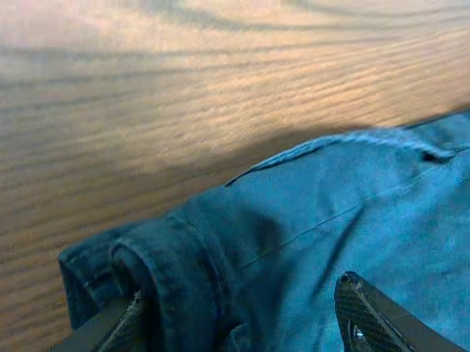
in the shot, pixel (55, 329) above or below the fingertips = below
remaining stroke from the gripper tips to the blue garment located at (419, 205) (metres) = 0.064
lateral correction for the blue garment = right
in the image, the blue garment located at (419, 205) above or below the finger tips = above
